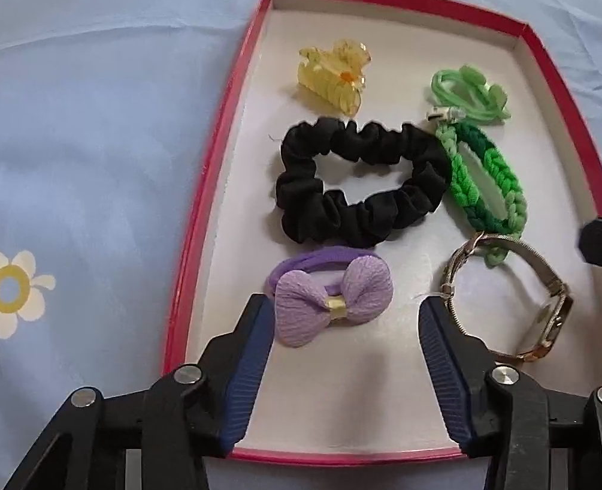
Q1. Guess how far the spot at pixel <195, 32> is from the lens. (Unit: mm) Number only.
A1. 219

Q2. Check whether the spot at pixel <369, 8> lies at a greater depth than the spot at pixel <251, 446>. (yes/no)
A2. yes

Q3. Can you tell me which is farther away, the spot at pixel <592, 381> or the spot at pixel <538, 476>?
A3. spot at pixel <592, 381>

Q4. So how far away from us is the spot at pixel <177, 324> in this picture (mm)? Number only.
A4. 122

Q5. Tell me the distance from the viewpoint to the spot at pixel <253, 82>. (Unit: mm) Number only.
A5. 202

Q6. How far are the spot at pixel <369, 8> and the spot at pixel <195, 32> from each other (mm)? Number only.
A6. 129

